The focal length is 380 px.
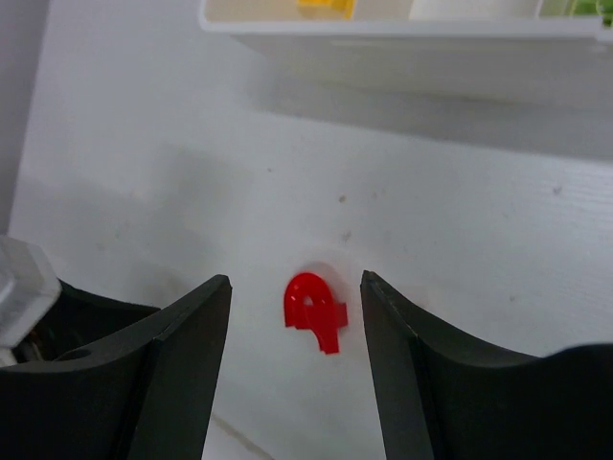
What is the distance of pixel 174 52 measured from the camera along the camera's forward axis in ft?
1.24

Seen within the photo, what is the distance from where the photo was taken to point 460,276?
0.741ft

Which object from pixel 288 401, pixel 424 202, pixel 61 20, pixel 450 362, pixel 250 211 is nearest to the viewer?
pixel 450 362

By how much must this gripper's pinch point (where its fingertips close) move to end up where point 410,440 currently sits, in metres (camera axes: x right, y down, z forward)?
(0.027, 0.025, -0.069)

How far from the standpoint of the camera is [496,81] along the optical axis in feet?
0.62

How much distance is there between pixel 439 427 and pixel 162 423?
57 millimetres

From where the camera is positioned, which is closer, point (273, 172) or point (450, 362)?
point (450, 362)

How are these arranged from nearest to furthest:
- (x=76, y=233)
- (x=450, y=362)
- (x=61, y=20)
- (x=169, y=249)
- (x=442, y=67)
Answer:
1. (x=450, y=362)
2. (x=442, y=67)
3. (x=169, y=249)
4. (x=76, y=233)
5. (x=61, y=20)

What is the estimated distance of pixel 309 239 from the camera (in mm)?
282

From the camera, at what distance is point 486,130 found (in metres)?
0.22

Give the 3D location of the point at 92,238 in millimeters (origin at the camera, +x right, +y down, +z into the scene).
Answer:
(-251, 6, 437)

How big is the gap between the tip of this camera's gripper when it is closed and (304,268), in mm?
134

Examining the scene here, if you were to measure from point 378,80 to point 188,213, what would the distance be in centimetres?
20.9

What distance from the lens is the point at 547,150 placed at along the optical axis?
0.674 feet

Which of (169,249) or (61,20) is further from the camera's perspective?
(61,20)

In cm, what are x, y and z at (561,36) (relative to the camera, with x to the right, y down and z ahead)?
(8.5, -6.6, 12.6)

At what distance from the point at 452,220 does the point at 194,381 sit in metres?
0.18

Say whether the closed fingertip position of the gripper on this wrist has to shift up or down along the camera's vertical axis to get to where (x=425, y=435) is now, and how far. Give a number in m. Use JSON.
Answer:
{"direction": "down", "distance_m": 0.018}

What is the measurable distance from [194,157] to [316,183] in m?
0.14

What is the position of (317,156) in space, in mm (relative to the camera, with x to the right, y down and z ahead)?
(7, -57, 282)

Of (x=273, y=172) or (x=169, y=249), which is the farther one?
(x=169, y=249)

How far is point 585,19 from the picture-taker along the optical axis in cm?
12.2

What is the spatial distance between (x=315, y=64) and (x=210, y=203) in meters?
0.16

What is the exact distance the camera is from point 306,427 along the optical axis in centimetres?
27.5

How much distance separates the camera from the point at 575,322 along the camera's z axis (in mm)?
195

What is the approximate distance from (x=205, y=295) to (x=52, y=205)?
19.11 inches

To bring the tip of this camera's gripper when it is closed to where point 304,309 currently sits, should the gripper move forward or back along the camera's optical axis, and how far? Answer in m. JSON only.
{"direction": "forward", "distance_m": 0.112}
